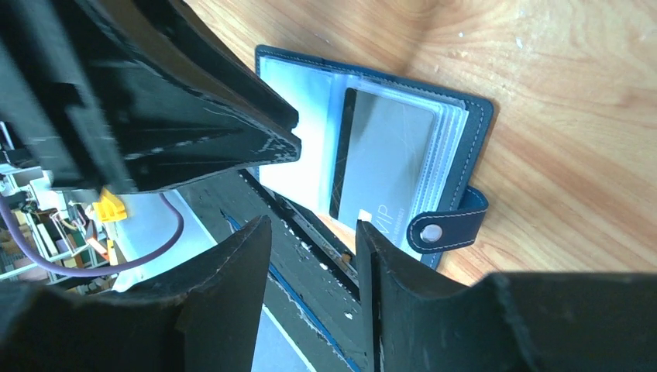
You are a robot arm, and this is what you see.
Euclidean distance the point at [430, 88] to the point at [371, 136] (mm)	40
further back: the point at [538, 30] or the point at [236, 199]	point at [236, 199]
Euclidean distance the point at [538, 30] to the point at [402, 107] (mm)	62
camera range to the point at [307, 87] (mm)	201
the point at [430, 88] depth (mm)	160
the point at [525, 218] vs the point at [371, 136] farther	point at [371, 136]
sensor-to-point at [402, 107] distance (mm)	166
